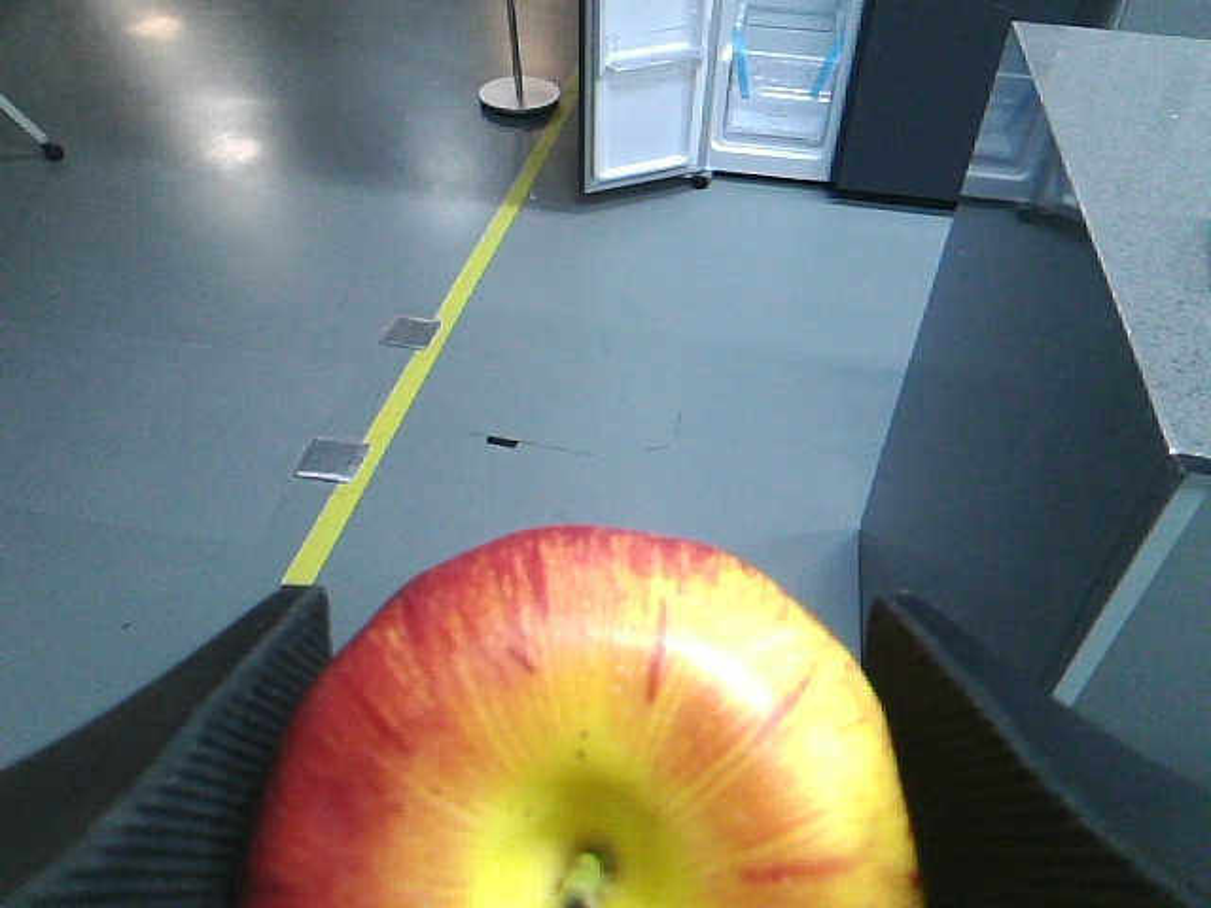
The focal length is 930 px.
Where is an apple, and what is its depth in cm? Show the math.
Location: (589, 727)
Opposite edges: (298, 716), (882, 716)
Size in the image = 882 − 298 = 584 px
Physical size ≈ 5.9 cm
Depth = focal length × physical size / size in the image = 930 × 5.9 / 584 = 9.4 cm
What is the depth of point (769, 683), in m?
0.091
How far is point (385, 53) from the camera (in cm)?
348.0
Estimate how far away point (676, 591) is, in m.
0.096
